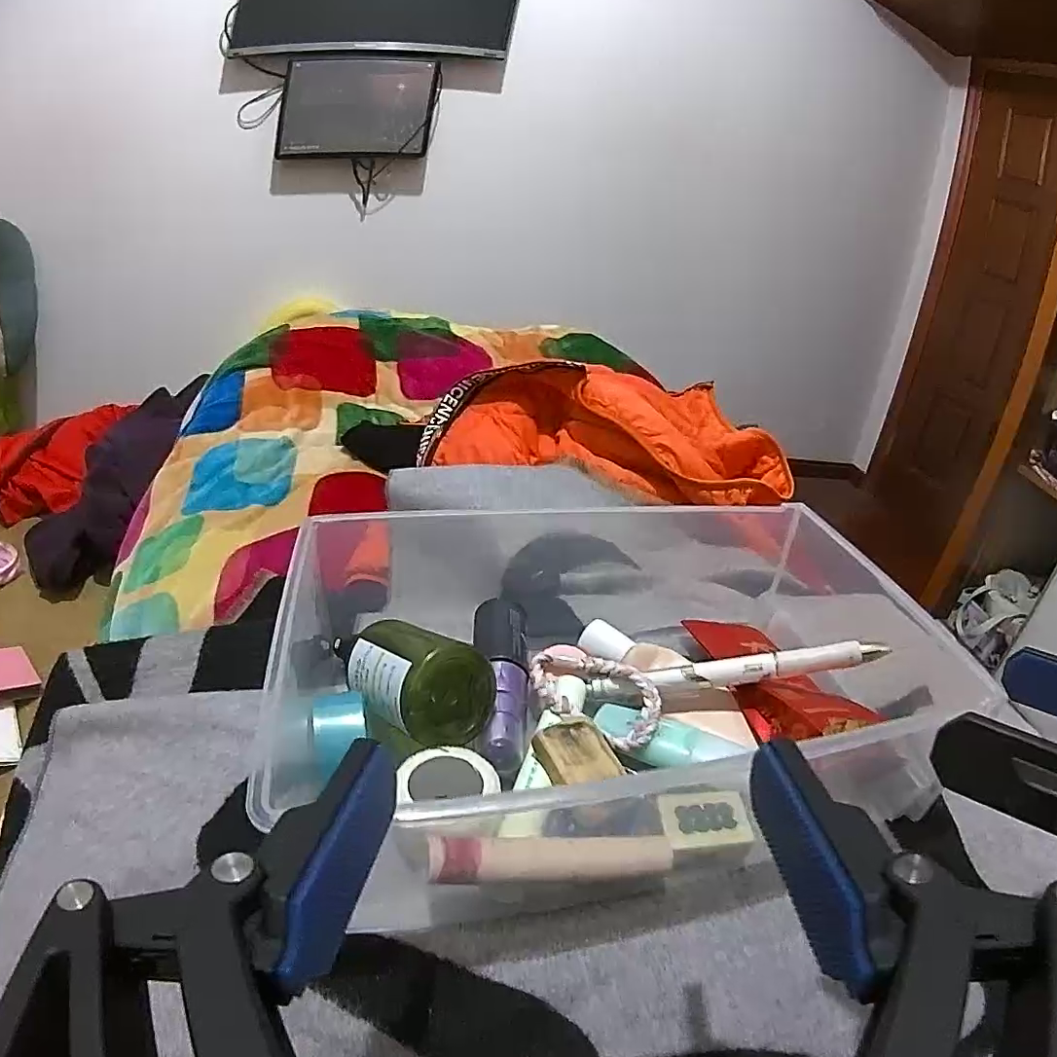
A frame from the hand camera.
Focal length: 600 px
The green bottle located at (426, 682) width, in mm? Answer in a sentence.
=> The green bottle located at (426, 682) is roughly 37 mm across.
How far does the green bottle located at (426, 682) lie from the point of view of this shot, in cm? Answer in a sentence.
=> In this image, the depth of the green bottle located at (426, 682) is roughly 20.4 cm.
